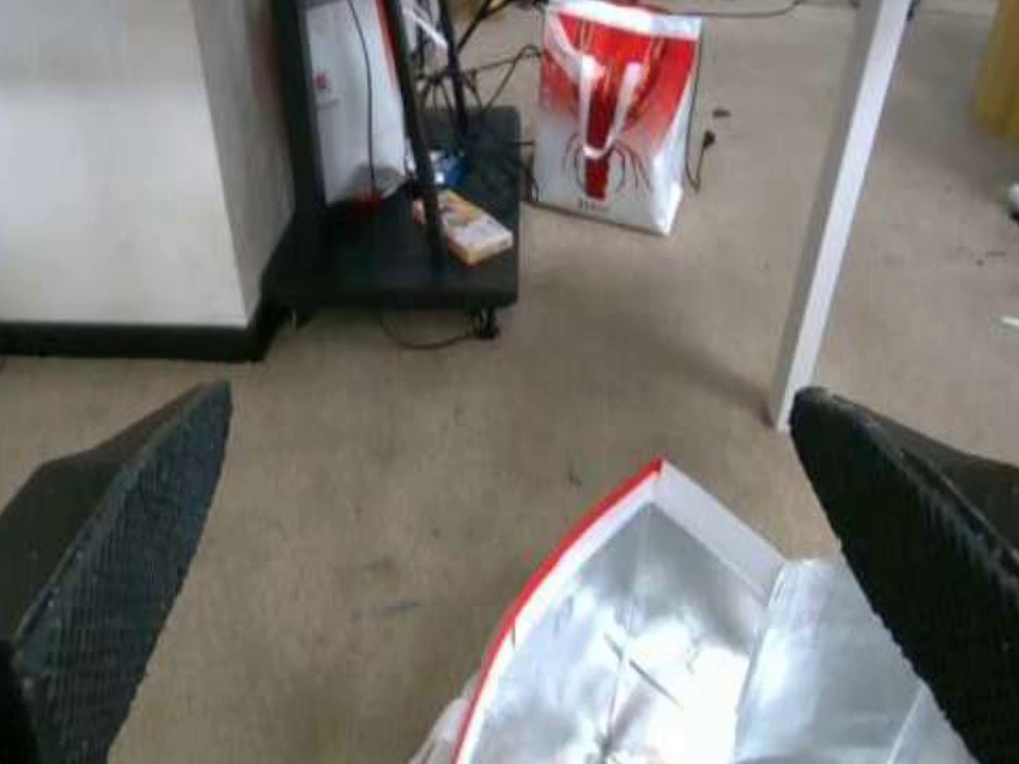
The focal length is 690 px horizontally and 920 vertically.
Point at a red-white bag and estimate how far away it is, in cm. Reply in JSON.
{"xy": [618, 62], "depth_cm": 122.0}
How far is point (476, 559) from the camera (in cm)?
79.5
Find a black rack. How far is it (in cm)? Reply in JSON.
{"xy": [346, 255], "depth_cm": 112.6}
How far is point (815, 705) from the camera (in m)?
0.411
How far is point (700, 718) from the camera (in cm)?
50.2
